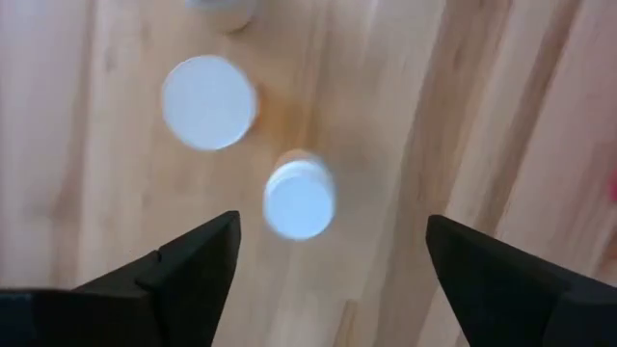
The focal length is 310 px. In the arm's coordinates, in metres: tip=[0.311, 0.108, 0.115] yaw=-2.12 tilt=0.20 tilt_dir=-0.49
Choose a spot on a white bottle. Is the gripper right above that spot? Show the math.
White bottle: at (232, 15)
Where the gripper would land: (332, 200)
Offset right in the image ≈ -0.055 m
Offset up in the image ≈ 0.100 m
Image right, in the arm's axes = (cos(yaw), sin(yaw)) = (cos(-2.12), sin(-2.12)) = (-0.522, -0.853)
Image up, in the arm's axes = (-sin(yaw), cos(yaw)) = (0.853, -0.522)
Move = offset right × image right + offset up × image up = -0.055 × (-0.522, -0.853) + 0.100 × (0.853, -0.522) = (0.114, -0.005) m
Target = tip + move = (0.311, 0.108) + (0.114, -0.005) = (0.425, 0.103) m
Length of the move = √(0.114² + (-0.005)²) = 0.114 m
Lined up (within 0.02 m)? 0.114 ≥ 0.02, so no
